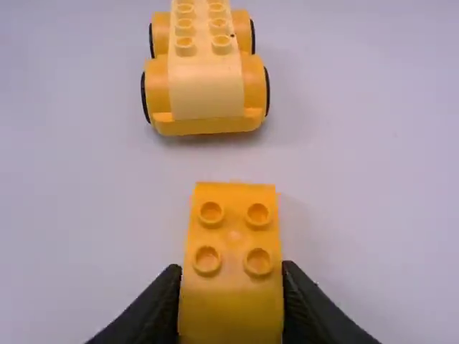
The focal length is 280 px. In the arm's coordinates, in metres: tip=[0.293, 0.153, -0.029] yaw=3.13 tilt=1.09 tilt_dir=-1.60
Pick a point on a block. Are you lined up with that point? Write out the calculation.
Block: pixel (233, 232)
Going straight down, the gripper lands at: (232, 278)
Gap right in the picture ≈ 0.000 m
Gap up in the picture ≈ 0.011 m
Picture right, in the arm's axes = (cos(yaw), sin(yaw)) = (cos(3.13), sin(3.13)) = (-1.000, 0.012)
Picture up, in the arm's axes = (-sin(yaw), cos(yaw)) = (-0.012, -1.000)
Move = gap right × picture right + gap up × picture up = 0.000 × (-1.000, 0.012) + 0.011 × (-0.012, -1.000) = (0.000, -0.011) m
Goal = tip + move = (0.293, 0.153) + (0.000, -0.011) = (0.293, 0.142) m
Length of the move = √(0.000² + (-0.011)²) = 0.011 m
Lined up (within 0.02 m)? 0.011 < 0.02, so yes
